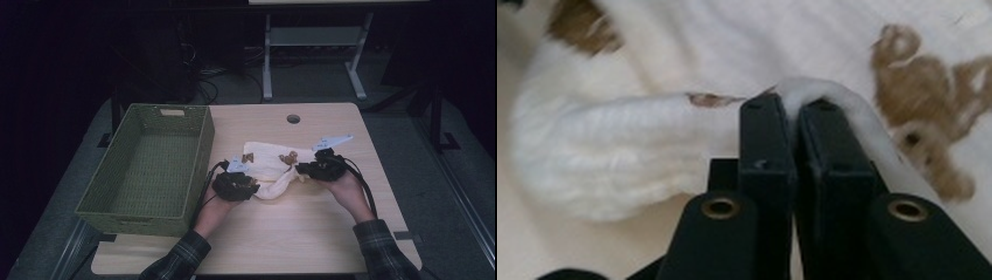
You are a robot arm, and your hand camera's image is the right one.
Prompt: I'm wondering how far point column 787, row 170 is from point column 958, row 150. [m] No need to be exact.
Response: 0.13 meters

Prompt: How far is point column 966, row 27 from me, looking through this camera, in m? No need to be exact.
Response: 0.21 meters

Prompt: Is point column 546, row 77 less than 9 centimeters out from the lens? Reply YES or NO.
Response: NO

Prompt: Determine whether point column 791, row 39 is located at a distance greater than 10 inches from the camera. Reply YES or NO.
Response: NO

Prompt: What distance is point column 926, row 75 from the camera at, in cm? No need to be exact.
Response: 20 centimeters

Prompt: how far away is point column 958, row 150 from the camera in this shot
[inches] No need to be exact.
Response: 7 inches

